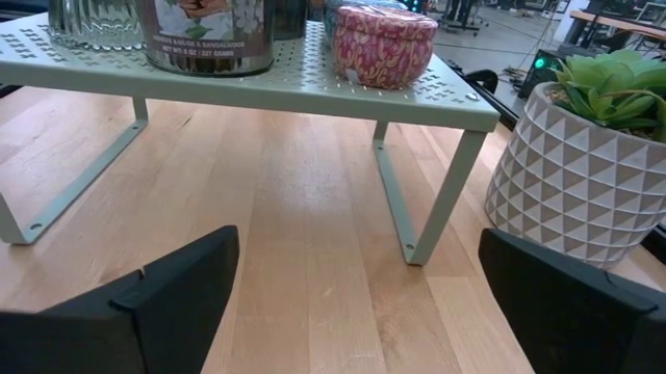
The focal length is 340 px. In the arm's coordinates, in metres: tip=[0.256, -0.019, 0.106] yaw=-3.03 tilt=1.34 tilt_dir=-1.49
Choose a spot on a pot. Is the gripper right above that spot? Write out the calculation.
Pot: at (577, 197)
Spot straight below the gripper: below the image
Gap right in the image ≈ 0.183 m
Gap up in the image ≈ 0.128 m
Image right, in the arm's axes = (cos(yaw), sin(yaw)) = (cos(-3.03), sin(-3.03)) = (-0.994, -0.111)
Image up, in the arm's axes = (-sin(yaw), cos(yaw)) = (0.111, -0.994)
Move = gap right × image right + gap up × image up = 0.183 × (-0.994, -0.111) + 0.128 × (0.111, -0.994) = (-0.168, -0.148) m
New position = tip + move = (0.256, -0.019) + (-0.168, -0.148) = (0.088, -0.167) m
Distance to move = √((-0.168)² + (-0.148)²) = 0.224 m
Lined up (within 0.02 m)? 0.224 ≥ 0.02, so no
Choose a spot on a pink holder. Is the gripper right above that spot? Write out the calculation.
Pink holder: at (382, 43)
Spot straight below the gripper: below the image
Gap right in the image ≈ 0.012 m
Gap up in the image ≈ 0.119 m
Image right, in the arm's axes = (cos(yaw), sin(yaw)) = (cos(-3.03), sin(-3.03)) = (-0.994, -0.111)
Image up, in the arm's axes = (-sin(yaw), cos(yaw)) = (0.111, -0.994)
Move = gap right × image right + gap up × image up = 0.012 × (-0.994, -0.111) + 0.119 × (0.111, -0.994) = (0.001, -0.120) m
New position = tip + move = (0.256, -0.019) + (0.001, -0.120) = (0.257, -0.139) m
Distance to move = √(0.001² + (-0.120)²) = 0.120 m
Lined up (within 0.02 m)? 0.120 ≥ 0.02, so no
